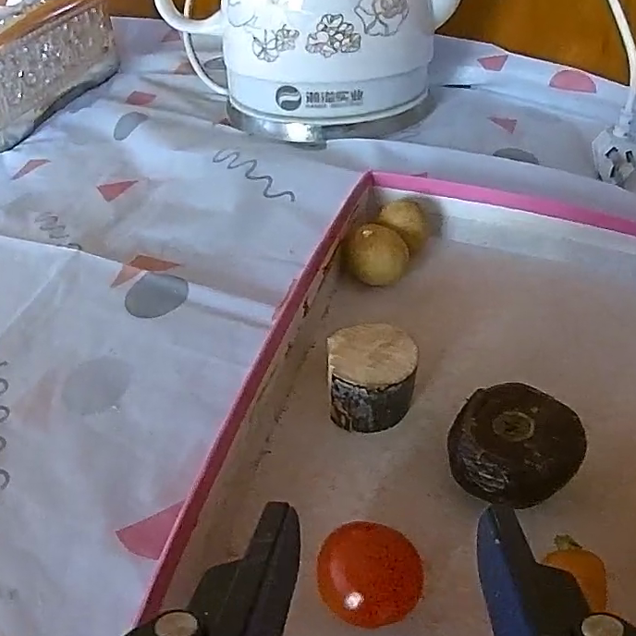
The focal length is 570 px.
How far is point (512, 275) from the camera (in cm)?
25.6
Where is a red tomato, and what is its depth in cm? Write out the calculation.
Location: (369, 572)
Edges: (316, 575), (425, 575)
Span in the image = 425 - 316 = 109 px
Actual span: about 2.8 cm
Distance from the camera = focal length * actual span / span in the image = 570 * 2.8 / 109 = 14.6 cm
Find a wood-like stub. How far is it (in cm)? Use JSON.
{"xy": [372, 364], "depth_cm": 18.3}
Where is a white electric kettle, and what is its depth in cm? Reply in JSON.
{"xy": [325, 19], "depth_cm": 29.0}
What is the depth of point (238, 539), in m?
0.164
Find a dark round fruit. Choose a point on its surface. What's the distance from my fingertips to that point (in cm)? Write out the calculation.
Where the fingertips would meet: pixel (384, 514), depth: about 13.1 cm
Dark round fruit: pixel (516, 444), depth: about 16.5 cm
Forward = object depth - fingertip depth = 16.5 - 13.1 = 3.4 cm
Right of the fingertips: about 3.9 cm
Down from the fingertips: about -1.1 cm
Distance = sqrt(forward^2 + right^2 + down^2) = sqrt(3.4^2 + 3.9^2 + (-1.1)^2) = 5.3 cm
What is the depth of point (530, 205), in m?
0.256
